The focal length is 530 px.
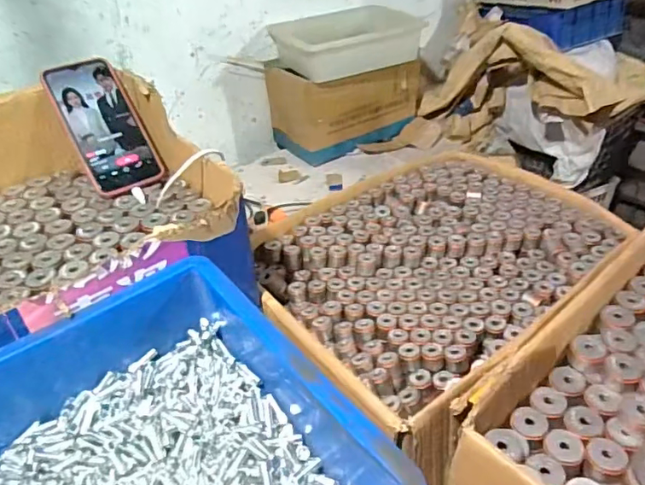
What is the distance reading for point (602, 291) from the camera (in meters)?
0.58

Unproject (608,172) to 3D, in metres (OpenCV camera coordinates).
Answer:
(1.124, -0.273, 2.067)

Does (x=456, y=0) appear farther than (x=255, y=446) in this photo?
Yes

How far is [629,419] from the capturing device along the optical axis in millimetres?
504

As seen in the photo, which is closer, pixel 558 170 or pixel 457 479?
pixel 457 479

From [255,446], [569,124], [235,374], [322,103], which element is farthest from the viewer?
[569,124]

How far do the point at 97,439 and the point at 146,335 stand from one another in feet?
0.31

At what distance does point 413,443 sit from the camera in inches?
18.19

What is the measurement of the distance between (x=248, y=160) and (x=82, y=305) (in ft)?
3.42

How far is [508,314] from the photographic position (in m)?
0.60

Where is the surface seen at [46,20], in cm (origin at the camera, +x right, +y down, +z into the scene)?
(-52.4, -42.2, 100.0)

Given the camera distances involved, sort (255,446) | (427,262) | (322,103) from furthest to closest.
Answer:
(322,103), (427,262), (255,446)

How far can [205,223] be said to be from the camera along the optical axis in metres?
0.49

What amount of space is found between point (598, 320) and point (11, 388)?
1.933 ft

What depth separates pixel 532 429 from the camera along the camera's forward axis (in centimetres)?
51.6

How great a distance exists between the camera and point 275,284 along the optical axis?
0.66m

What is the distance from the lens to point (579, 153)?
1.59 metres

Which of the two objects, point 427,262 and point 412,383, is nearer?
point 412,383

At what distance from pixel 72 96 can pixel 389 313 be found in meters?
0.44

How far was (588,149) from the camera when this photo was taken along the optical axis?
1.59 m

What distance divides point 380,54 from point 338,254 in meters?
0.77

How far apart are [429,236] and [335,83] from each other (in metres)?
0.67

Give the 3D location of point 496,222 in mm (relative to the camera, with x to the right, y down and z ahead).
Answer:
(234, -27, 709)
